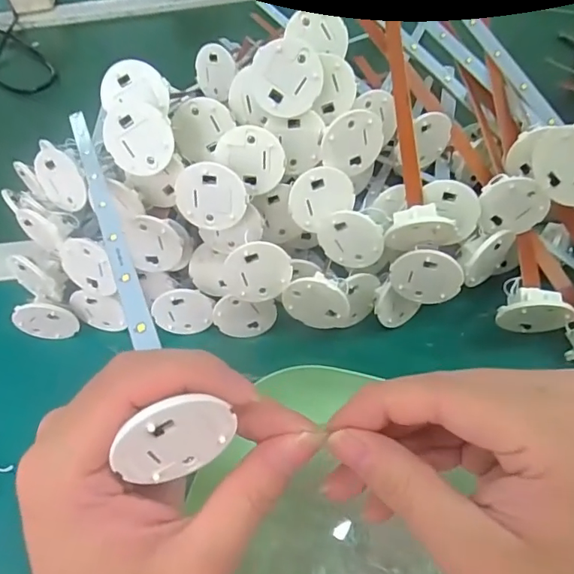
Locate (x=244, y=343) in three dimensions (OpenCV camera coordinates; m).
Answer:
(-0.027, 0.037, 0.321)

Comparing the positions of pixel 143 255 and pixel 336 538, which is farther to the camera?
pixel 143 255

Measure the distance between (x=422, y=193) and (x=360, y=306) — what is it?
0.260 feet

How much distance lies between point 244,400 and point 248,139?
159 mm

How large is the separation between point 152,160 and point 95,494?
0.182m

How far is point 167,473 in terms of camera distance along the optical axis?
0.527 ft

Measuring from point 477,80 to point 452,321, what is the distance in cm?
18.9

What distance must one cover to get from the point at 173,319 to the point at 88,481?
177 millimetres

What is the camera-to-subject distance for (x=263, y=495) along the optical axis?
6.46 inches

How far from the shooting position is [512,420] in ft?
0.478

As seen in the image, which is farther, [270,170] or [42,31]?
[42,31]

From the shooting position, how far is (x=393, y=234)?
0.887 ft

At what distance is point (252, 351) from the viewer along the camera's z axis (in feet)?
1.060

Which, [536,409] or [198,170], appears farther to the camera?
[198,170]

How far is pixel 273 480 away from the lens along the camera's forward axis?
0.541ft

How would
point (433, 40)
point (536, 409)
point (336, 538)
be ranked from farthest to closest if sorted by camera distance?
point (433, 40)
point (336, 538)
point (536, 409)

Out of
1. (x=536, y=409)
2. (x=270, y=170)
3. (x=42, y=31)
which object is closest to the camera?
(x=536, y=409)

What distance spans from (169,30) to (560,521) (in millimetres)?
807

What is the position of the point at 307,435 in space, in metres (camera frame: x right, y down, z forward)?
(0.007, 0.050, 0.168)

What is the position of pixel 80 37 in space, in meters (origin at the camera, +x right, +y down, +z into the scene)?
(-0.296, -0.357, 0.710)

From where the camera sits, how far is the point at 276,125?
28.2cm

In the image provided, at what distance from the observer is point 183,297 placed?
1.003ft

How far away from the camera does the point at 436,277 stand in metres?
0.274
